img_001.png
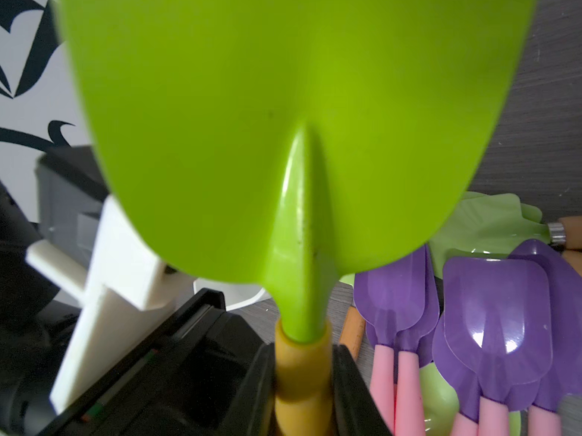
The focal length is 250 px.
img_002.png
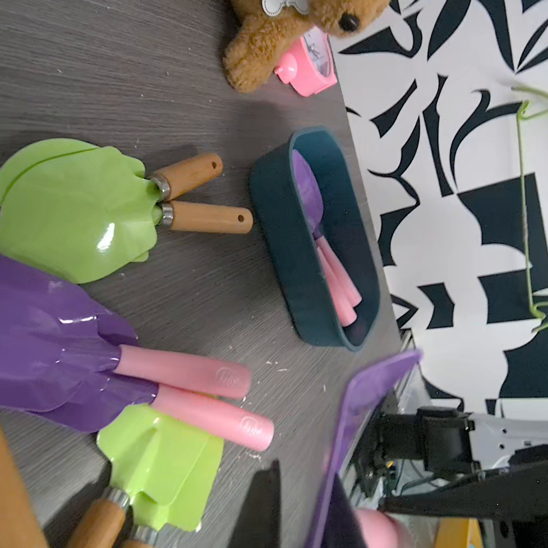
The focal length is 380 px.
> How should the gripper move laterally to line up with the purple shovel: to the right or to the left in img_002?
Left
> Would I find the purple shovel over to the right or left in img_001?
Right
